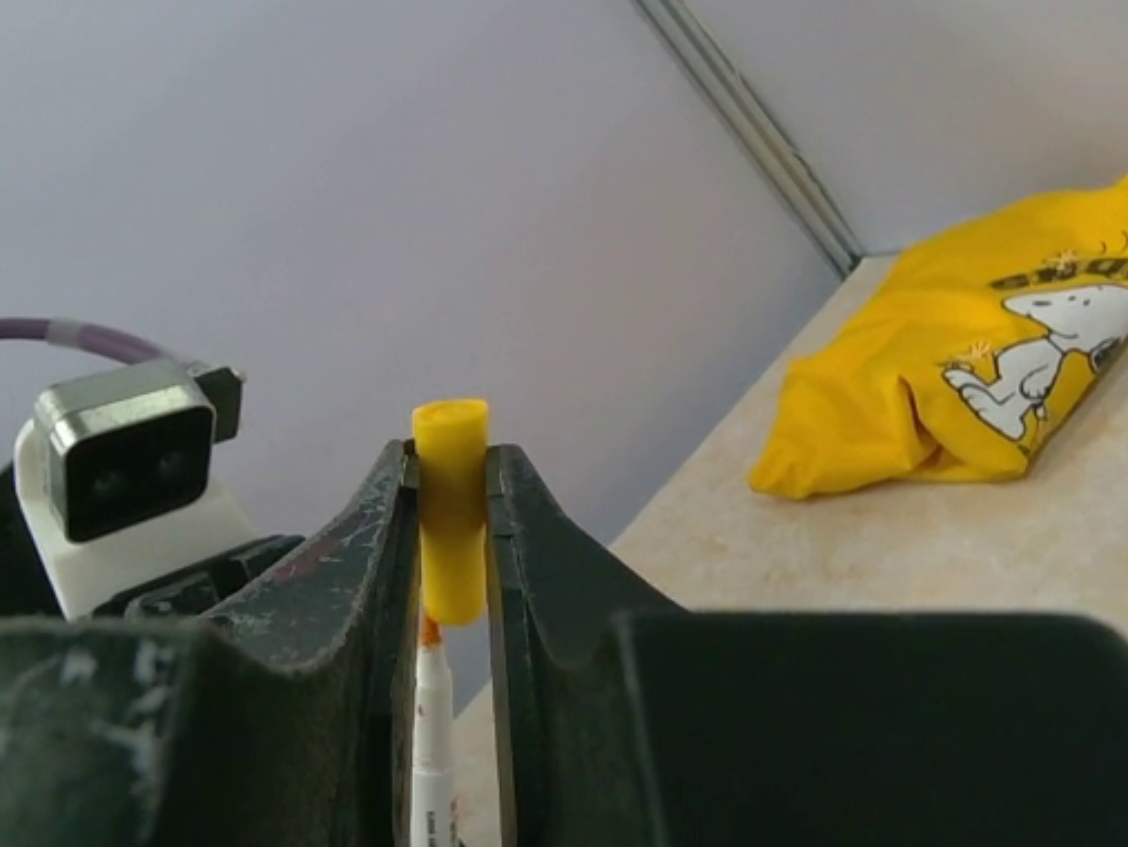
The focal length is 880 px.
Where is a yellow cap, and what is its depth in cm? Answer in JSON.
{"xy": [451, 426], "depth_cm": 14.1}
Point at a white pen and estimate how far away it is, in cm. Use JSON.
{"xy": [431, 792], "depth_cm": 17.5}
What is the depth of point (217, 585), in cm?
24.0
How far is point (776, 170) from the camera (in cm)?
95.3
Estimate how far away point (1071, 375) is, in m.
0.541
